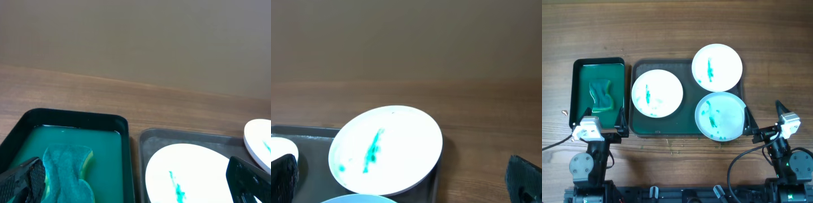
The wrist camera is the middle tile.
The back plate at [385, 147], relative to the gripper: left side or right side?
Left
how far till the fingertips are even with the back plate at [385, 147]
About 0.217 meters
